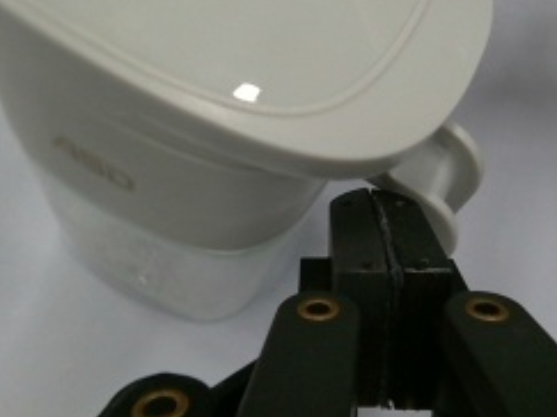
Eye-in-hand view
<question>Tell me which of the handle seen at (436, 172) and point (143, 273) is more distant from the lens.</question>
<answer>Point (143, 273)</answer>
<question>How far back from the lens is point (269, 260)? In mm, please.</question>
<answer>Around 176 millimetres</answer>
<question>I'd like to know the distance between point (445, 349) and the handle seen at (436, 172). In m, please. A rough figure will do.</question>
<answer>Around 0.05 metres</answer>
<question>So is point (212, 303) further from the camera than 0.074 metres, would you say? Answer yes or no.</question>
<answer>Yes</answer>
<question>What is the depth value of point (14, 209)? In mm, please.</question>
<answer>Around 172 millimetres</answer>
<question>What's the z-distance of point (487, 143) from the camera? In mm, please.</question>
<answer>Around 228 millimetres</answer>
